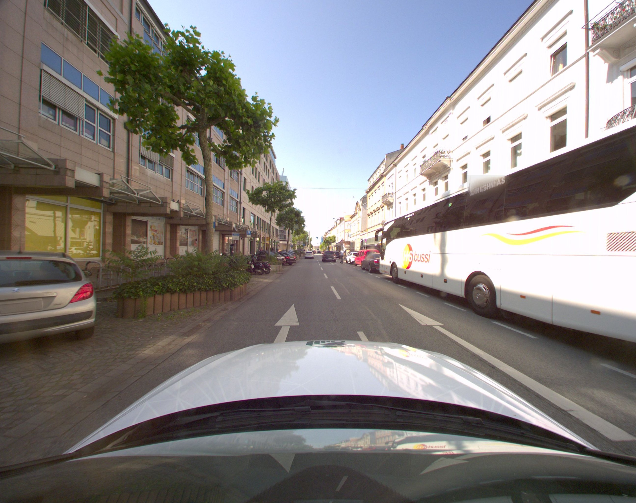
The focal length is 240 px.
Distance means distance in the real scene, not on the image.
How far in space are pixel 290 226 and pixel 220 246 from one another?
29.5 feet

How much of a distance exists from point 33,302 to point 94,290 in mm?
714

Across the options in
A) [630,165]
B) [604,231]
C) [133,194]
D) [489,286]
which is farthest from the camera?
[133,194]

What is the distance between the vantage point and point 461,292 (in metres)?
6.59

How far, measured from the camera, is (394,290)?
9.52 metres

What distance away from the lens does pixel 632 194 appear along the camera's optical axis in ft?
10.4

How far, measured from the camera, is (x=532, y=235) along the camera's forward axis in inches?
180

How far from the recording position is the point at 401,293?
344 inches

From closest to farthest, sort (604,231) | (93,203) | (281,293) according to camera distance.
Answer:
(604,231)
(281,293)
(93,203)

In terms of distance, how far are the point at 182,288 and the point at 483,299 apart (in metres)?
7.80

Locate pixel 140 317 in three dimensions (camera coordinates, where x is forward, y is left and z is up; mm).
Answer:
(5351, 4098, -1485)

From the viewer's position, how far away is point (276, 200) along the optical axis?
19.3 metres

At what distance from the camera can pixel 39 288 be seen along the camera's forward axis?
3.49 m

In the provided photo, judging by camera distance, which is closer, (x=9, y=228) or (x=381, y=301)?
(x=381, y=301)

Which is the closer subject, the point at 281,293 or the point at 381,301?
the point at 381,301

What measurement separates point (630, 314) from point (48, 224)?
61.3 feet

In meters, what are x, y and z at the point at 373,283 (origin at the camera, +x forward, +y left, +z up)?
(11.25, -2.40, -1.58)

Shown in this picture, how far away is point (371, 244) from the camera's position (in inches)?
1744

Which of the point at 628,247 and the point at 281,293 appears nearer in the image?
the point at 628,247

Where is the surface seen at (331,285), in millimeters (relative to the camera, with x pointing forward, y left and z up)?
(10663, -390, -1569)

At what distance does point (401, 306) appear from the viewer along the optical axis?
6.51 meters

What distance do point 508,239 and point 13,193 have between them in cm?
1650

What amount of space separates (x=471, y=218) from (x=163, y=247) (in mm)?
20199
